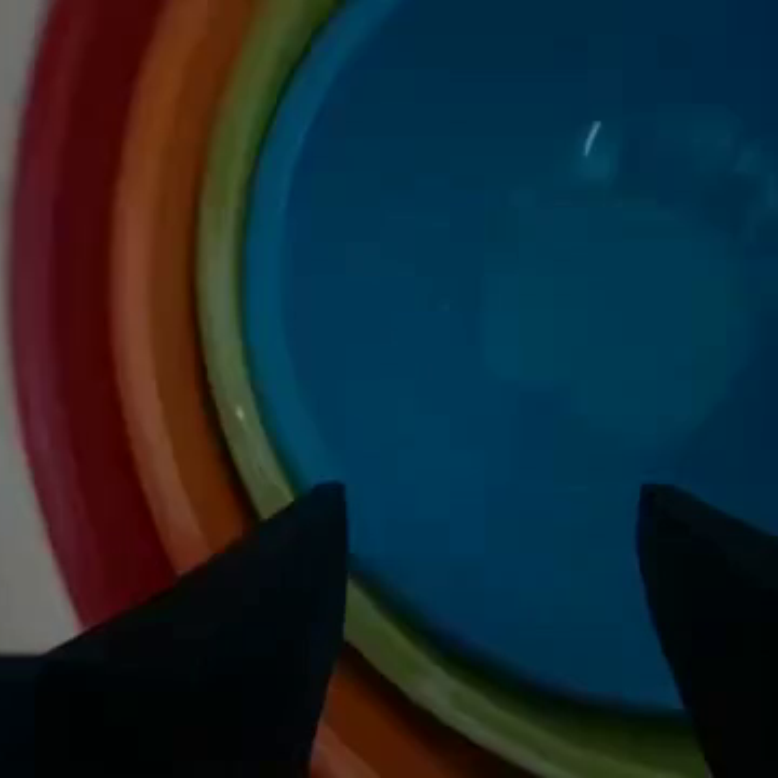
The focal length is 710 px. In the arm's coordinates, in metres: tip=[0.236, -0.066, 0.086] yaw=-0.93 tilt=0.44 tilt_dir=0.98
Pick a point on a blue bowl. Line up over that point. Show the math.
Blue bowl: pixel (653, 303)
Spot straight below the gripper: (509, 476)
Error right in the picture ≈ 0.034 m
Error up in the picture ≈ 0.042 m
Picture right, in the arm's axes = (cos(yaw), sin(yaw)) = (cos(-0.93), sin(-0.93)) = (0.598, -0.802)
Picture up, in the arm's axes = (-sin(yaw), cos(yaw)) = (0.802, 0.598)
Move = error right × picture right + error up × picture up = 0.034 × (0.598, -0.802) + 0.042 × (0.802, 0.598) = (0.054, -0.002) m
Target = tip + move = (0.236, -0.066) + (0.054, -0.002) = (0.290, -0.068) m
Distance to move = √(0.054² + (-0.002)²) = 0.054 m
Lined up before moving (within 0.02 m)? 0.054 ≥ 0.02, so no
